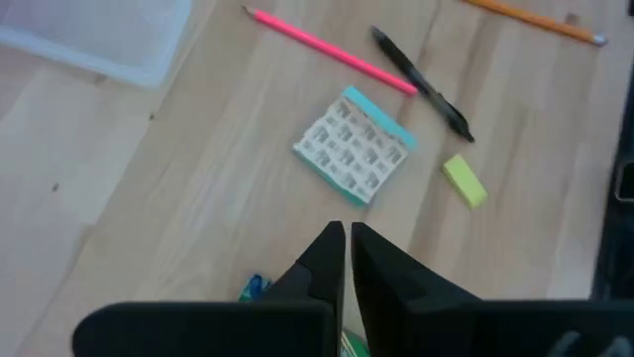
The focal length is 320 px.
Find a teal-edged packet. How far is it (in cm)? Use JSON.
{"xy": [355, 144], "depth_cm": 26.2}
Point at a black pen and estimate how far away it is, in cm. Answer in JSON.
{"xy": [457, 120], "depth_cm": 28.9}
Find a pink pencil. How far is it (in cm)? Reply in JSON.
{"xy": [264, 18], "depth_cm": 27.7}
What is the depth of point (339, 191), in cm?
26.5
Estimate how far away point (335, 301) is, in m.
0.061
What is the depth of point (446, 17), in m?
0.316
